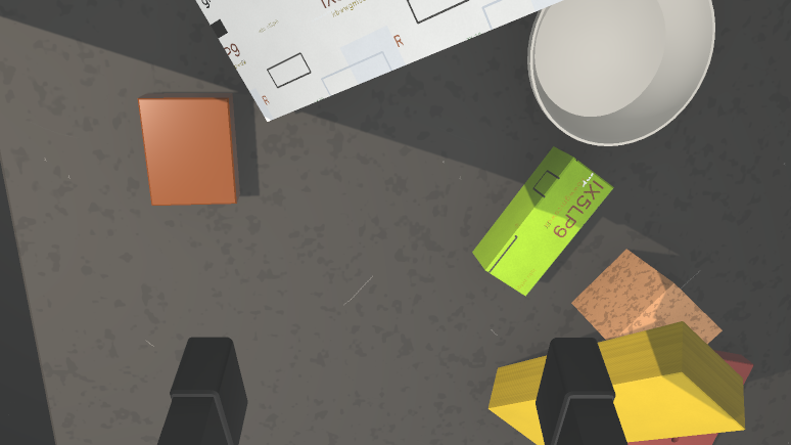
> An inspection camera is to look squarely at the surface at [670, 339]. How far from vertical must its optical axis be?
around 90 degrees
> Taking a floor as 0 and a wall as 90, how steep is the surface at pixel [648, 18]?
around 0 degrees
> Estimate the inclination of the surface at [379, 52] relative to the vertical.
around 50 degrees
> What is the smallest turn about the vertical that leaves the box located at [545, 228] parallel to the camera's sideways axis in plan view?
around 54 degrees
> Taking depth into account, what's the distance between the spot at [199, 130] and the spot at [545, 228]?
around 19.0 cm
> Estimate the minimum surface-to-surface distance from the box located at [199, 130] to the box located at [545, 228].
around 14.0 cm
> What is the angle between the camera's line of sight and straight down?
around 21 degrees
